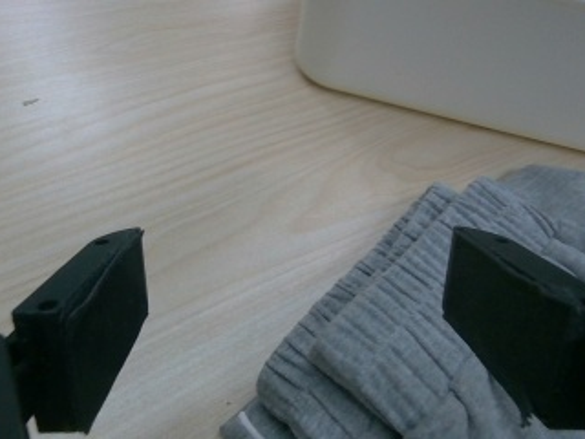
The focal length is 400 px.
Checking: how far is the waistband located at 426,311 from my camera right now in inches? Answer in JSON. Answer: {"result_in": 6.1}
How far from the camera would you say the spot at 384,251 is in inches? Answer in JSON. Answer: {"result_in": 7.5}
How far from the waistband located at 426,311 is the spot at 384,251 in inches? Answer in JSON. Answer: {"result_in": 1.7}
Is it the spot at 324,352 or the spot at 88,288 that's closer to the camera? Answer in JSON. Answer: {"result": "spot at 88,288"}
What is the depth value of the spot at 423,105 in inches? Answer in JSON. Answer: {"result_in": 11.0}
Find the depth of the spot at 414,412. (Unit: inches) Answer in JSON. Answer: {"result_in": 4.9}
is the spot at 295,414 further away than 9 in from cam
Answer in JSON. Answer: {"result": false}
